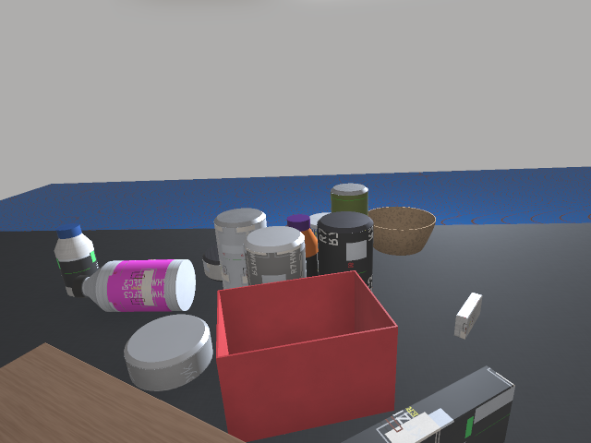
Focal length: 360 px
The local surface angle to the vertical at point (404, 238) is 16°.
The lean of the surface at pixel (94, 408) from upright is 90°.
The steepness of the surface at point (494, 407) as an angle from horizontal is 90°.
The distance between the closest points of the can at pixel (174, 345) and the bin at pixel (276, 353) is 1.8 centimetres.
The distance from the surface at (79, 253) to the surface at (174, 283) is 17.9 centimetres.
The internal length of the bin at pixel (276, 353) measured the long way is 13.9 centimetres.
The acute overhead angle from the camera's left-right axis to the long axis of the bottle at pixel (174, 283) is 4°.
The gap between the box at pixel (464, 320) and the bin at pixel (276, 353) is 10.7 centimetres.
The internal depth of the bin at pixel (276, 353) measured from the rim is 8.6 centimetres.
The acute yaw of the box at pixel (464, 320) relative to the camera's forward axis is 41°.
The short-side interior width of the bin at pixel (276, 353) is 9.6 centimetres.
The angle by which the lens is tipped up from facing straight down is 70°.
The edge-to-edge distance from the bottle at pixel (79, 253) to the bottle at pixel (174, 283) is 3.0 centimetres.
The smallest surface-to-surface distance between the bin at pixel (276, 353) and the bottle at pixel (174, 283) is 10.6 centimetres.
